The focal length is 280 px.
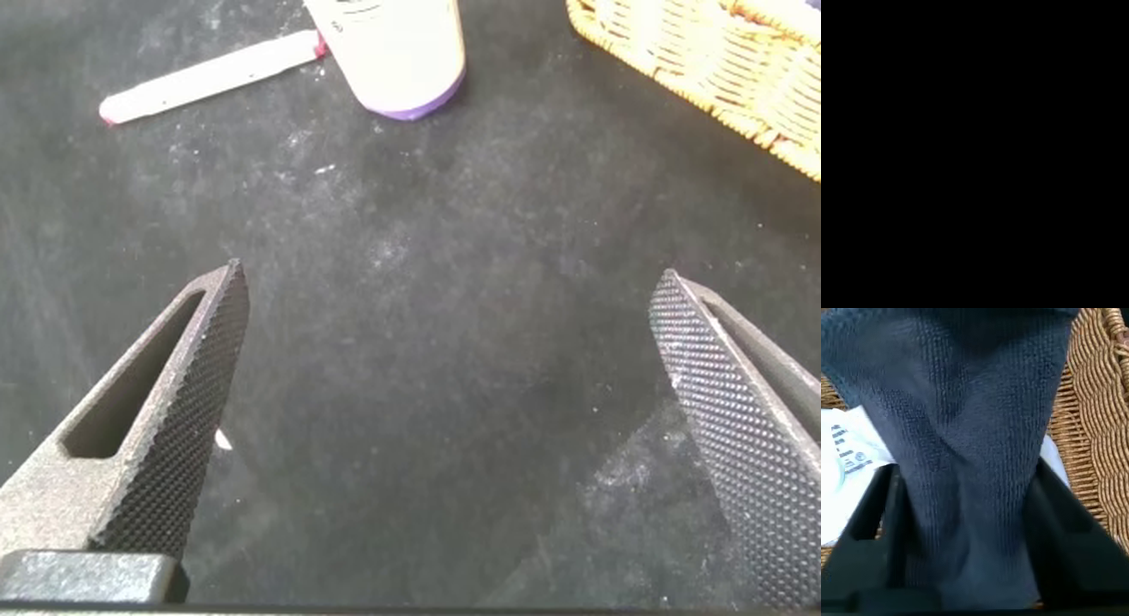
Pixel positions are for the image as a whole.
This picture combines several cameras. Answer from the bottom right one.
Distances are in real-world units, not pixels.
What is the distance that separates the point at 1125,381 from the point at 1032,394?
0.151 meters

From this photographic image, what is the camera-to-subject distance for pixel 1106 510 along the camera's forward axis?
23.8 centimetres

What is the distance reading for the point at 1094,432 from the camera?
0.796 feet

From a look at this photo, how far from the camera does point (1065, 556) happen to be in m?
0.074

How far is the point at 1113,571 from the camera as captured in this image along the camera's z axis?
0.071 m

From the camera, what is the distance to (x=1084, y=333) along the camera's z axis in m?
0.240

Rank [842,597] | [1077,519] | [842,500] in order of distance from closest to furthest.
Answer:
[842,597], [1077,519], [842,500]

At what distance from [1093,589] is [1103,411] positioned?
0.191 meters

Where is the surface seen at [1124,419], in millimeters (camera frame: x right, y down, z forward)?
(104, -30, 211)

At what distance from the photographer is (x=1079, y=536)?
0.260 feet

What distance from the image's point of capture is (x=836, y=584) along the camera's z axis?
62 millimetres

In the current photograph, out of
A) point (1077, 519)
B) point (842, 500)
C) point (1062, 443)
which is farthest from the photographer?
point (1062, 443)

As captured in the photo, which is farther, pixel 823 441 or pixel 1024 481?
pixel 823 441

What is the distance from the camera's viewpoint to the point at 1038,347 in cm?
8.2

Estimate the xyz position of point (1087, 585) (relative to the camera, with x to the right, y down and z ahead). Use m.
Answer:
(0.025, 0.028, 0.067)

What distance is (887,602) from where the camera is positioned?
0.192ft

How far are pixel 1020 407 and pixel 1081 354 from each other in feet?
0.627

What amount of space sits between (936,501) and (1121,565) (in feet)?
0.187

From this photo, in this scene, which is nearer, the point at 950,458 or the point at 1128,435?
the point at 950,458

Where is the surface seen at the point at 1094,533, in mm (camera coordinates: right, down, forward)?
(32, 19, 81)

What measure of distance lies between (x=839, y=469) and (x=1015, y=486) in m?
0.149

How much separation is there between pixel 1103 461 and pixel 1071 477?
2.8 centimetres
